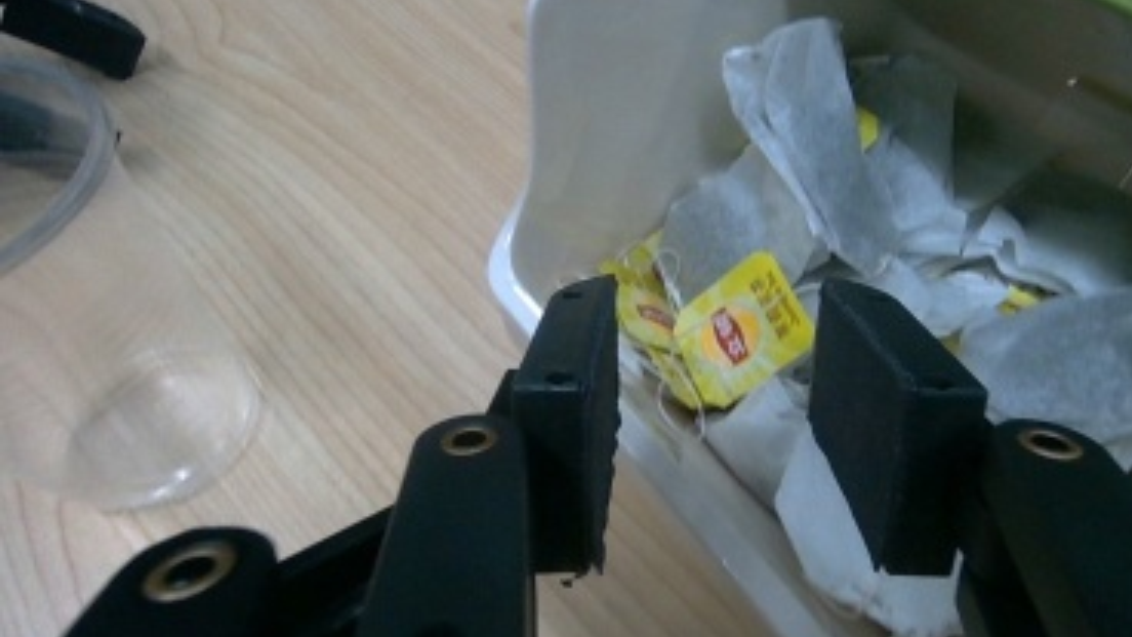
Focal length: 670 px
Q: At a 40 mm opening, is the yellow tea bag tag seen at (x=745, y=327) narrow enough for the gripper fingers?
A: yes
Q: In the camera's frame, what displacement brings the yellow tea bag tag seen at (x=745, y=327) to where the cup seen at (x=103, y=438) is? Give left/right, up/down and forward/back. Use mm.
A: left: 148 mm, then down: 25 mm, then back: 3 mm
